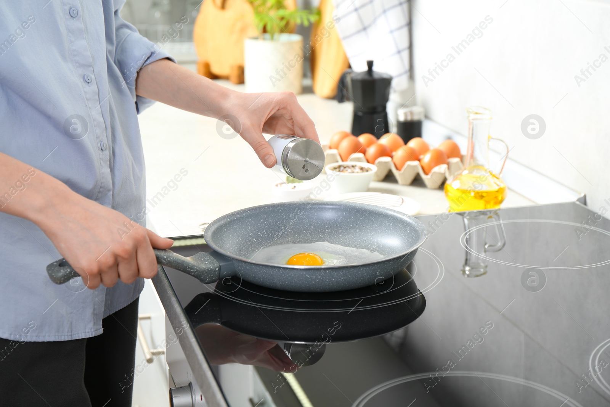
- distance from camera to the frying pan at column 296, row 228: 113.9 centimetres
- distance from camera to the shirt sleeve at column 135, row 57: 115.5 centimetres
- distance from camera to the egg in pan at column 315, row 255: 106.6 centimetres
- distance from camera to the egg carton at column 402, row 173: 150.1 centimetres
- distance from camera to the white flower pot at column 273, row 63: 219.2 centimetres
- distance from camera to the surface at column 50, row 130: 100.5 centimetres
